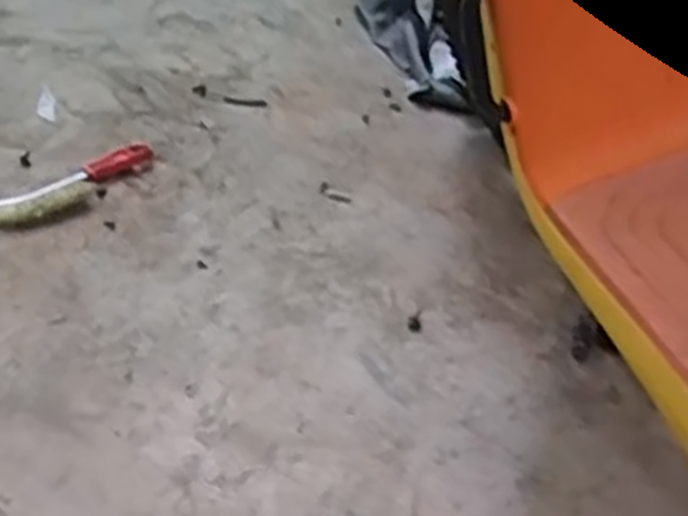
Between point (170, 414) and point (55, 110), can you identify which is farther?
point (55, 110)

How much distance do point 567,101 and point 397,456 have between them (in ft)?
1.177

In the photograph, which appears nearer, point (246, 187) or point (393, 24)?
point (246, 187)

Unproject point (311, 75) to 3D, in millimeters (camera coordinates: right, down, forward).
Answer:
(-48, -256, 1413)

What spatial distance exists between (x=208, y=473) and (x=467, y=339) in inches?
13.36

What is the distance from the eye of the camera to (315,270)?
3.639ft

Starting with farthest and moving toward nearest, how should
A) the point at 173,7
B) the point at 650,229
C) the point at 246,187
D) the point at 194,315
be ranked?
the point at 173,7
the point at 246,187
the point at 194,315
the point at 650,229

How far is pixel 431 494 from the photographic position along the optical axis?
92.1 centimetres

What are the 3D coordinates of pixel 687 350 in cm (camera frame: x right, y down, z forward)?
(26.2, 7.3, 80.2)

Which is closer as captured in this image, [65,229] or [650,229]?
[650,229]

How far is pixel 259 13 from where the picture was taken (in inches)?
59.66

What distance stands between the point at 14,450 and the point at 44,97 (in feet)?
1.760

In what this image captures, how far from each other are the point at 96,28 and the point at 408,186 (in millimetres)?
473

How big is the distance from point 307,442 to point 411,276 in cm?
27.2

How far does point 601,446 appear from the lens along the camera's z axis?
40.08 inches

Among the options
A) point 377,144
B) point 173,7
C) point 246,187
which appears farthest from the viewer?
point 173,7

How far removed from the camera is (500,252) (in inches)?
47.46

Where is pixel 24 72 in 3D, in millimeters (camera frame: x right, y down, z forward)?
(-411, -240, 1251)

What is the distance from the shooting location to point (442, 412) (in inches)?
39.13

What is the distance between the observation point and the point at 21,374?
911 mm

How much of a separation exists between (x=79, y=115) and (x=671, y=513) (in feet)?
2.631

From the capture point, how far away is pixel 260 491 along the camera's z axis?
88.1 centimetres

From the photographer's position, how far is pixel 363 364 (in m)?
1.008
